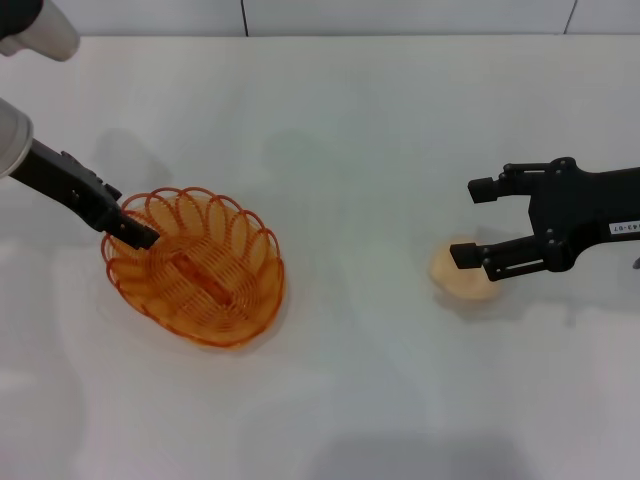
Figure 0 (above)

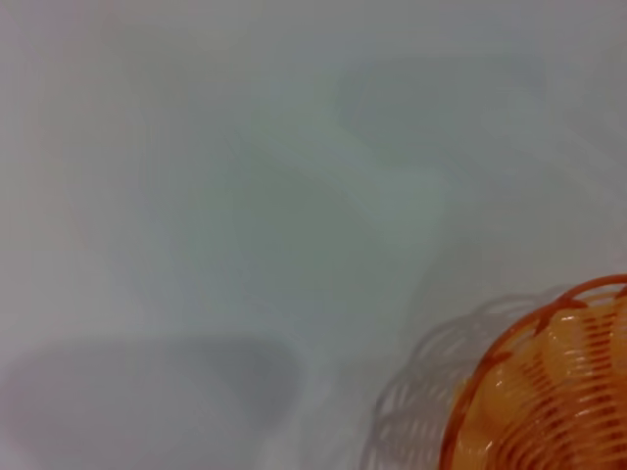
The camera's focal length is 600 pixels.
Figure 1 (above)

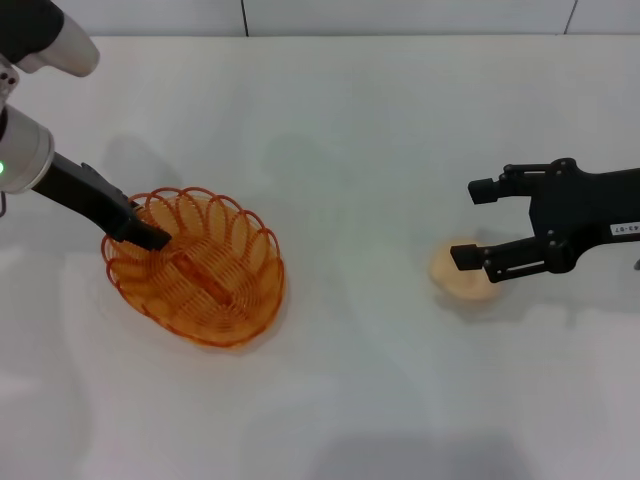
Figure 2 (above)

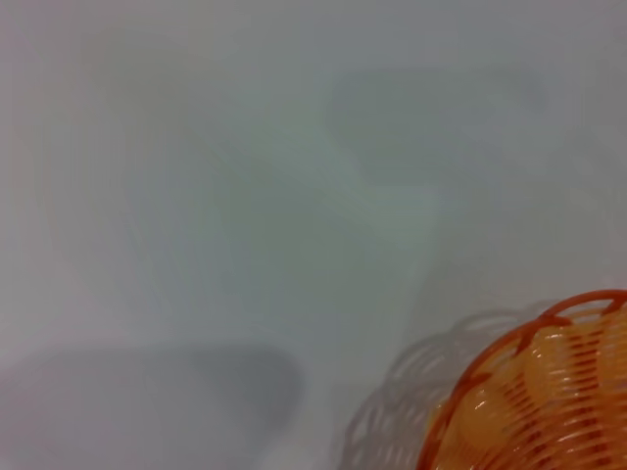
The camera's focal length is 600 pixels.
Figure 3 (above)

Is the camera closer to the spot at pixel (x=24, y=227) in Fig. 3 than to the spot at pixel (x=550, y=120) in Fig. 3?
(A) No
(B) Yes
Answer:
B
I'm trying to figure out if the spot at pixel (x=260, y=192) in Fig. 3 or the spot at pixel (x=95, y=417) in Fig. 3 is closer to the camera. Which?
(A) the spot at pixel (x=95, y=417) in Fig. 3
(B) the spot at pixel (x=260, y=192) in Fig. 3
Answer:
A
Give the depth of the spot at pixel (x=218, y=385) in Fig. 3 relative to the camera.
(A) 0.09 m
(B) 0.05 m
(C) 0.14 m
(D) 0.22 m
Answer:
D
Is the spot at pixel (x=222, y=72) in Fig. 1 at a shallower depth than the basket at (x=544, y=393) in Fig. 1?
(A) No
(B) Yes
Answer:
A
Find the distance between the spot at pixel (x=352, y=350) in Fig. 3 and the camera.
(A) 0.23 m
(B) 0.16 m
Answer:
A
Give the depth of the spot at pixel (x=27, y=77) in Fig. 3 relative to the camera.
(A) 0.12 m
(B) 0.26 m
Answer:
B
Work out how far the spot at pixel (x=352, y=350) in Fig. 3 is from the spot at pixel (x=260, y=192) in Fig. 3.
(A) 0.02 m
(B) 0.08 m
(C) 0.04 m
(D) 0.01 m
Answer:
B
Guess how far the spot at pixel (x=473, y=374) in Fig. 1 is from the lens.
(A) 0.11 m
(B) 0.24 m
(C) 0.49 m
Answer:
B
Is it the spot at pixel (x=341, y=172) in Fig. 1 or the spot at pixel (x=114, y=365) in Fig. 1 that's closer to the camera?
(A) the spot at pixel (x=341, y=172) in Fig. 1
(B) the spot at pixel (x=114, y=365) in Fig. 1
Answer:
B
